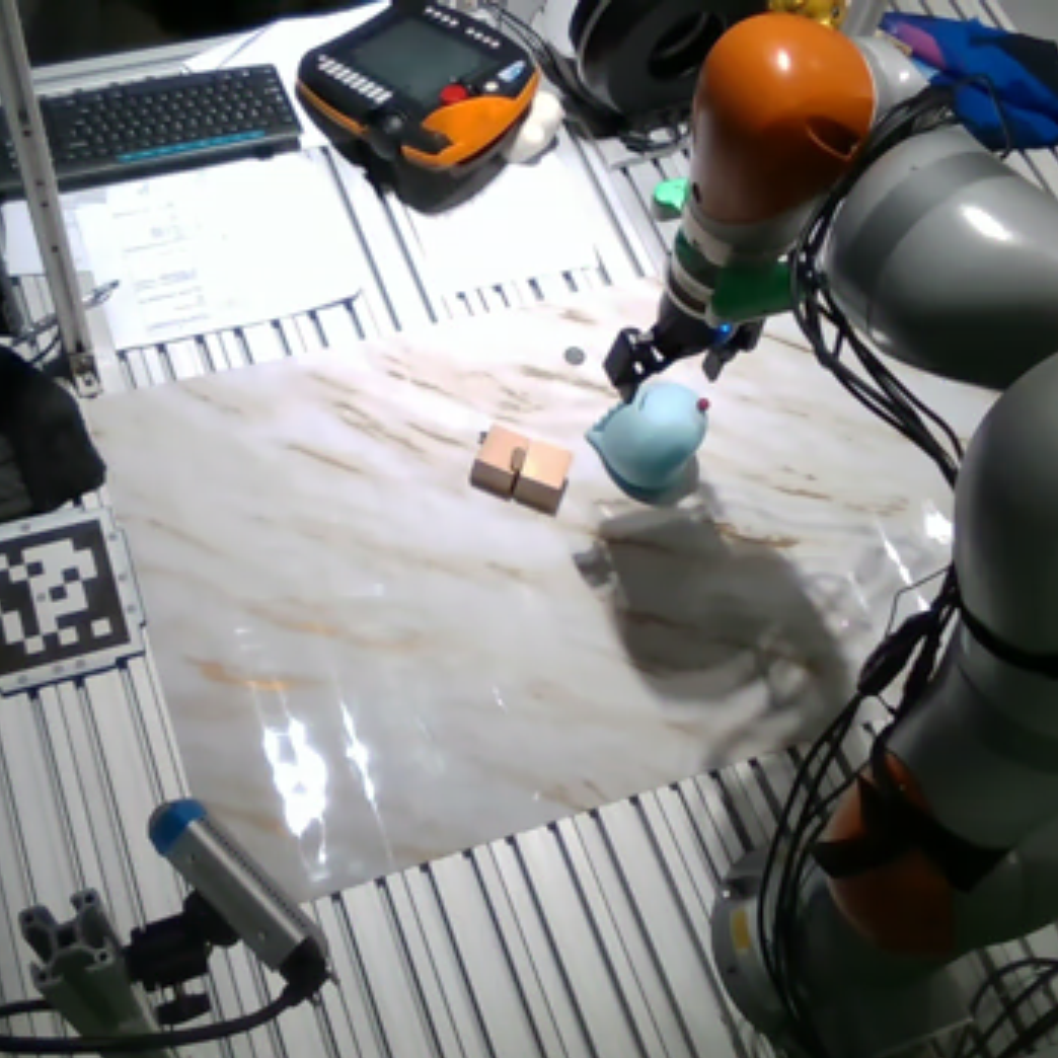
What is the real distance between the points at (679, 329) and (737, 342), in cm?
11.7
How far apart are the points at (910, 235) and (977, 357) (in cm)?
8.5
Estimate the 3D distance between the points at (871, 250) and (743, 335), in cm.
44.2
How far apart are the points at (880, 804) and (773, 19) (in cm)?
55.0
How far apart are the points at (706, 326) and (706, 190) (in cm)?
16.6
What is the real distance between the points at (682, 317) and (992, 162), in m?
0.370
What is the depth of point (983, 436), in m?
0.747
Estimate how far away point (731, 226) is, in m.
1.065
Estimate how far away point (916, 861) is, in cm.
92.8
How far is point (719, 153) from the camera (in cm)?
100.9
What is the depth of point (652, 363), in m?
1.269
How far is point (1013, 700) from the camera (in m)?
0.843
